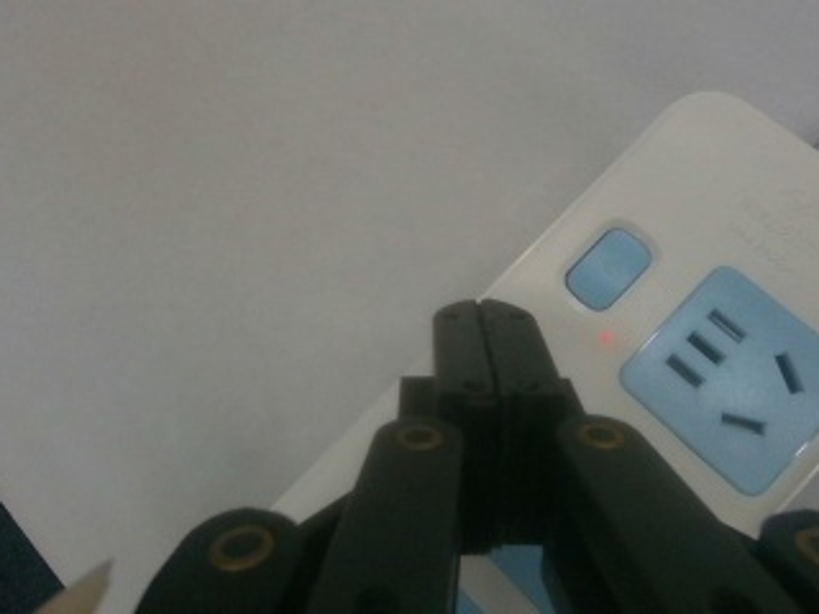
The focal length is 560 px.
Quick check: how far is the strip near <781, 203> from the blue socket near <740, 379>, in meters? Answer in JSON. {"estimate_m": 0.039}
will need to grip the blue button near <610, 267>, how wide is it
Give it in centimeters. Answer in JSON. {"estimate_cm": 1.2}
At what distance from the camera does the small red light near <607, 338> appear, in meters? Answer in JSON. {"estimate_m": 0.115}
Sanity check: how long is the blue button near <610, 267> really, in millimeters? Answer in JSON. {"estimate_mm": 19}
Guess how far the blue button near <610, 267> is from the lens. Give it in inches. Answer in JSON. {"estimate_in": 4.7}
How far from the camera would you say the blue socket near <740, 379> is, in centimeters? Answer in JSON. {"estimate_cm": 10.9}
